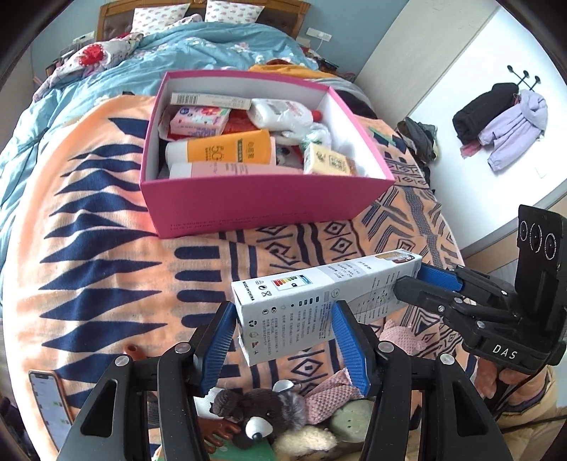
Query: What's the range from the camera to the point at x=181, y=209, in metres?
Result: 0.193 metres
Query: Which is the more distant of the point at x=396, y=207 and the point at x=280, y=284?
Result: The point at x=396, y=207
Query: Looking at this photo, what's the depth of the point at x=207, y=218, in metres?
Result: 0.222 metres
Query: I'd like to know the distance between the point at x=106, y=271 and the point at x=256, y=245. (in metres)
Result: 0.191 metres
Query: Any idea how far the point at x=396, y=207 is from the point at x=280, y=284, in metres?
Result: 0.390 metres
